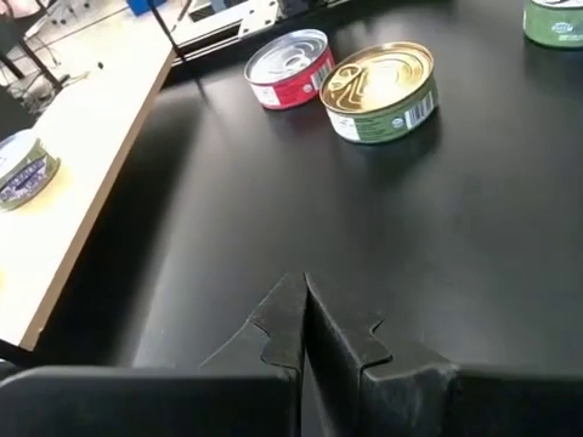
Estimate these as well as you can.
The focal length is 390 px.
* **the surface at x=384, y=112 z distance from camera:** 10.9 inches
* **the surface at x=355, y=51 z distance from camera:** 15.4 inches
* **the surface at x=208, y=137 z distance from camera:** 15.5 inches
* **the surface at x=58, y=50 z distance from camera:** 151.4 inches
* **the surface at x=184, y=219 z distance from camera:** 13.0 inches
* **the surface at x=193, y=130 z distance from camera:** 16.3 inches
